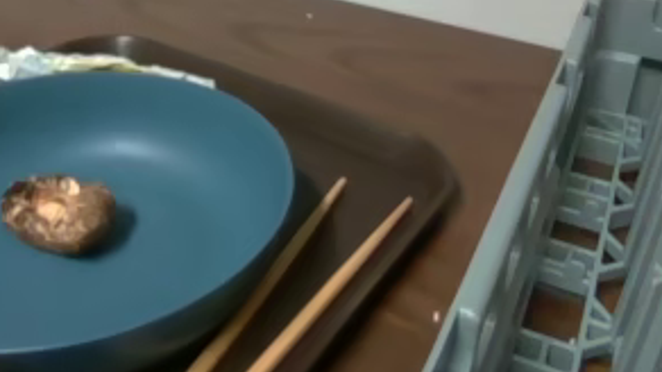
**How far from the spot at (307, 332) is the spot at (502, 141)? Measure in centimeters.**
Approx. 21.2 centimeters.

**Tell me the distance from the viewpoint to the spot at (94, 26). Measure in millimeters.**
Approx. 587 millimeters.

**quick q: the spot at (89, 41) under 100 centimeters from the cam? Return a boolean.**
True

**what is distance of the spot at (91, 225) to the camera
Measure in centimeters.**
Approx. 34.5 centimeters.

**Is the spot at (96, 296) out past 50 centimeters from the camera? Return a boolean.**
False

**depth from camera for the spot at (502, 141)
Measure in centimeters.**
Approx. 47.8 centimeters.

